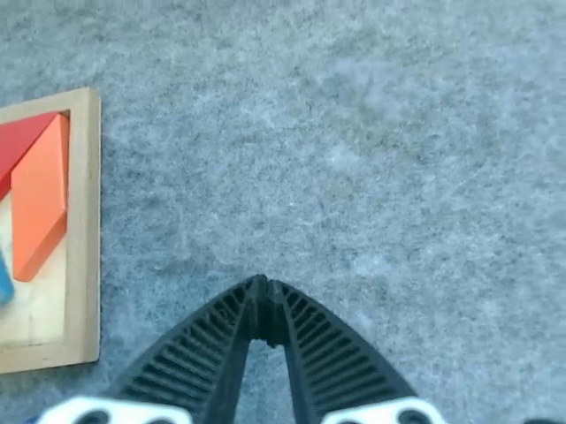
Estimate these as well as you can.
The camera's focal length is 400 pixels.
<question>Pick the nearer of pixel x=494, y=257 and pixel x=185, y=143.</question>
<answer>pixel x=494, y=257</answer>
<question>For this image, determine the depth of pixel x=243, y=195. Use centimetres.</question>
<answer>16.0</answer>
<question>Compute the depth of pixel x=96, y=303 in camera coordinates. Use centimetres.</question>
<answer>15.8</answer>
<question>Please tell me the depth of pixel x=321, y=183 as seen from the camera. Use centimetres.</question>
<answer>15.6</answer>
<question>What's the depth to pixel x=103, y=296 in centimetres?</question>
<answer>16.0</answer>
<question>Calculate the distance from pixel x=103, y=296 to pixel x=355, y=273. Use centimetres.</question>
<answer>10.0</answer>
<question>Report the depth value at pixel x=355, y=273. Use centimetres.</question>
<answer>14.4</answer>
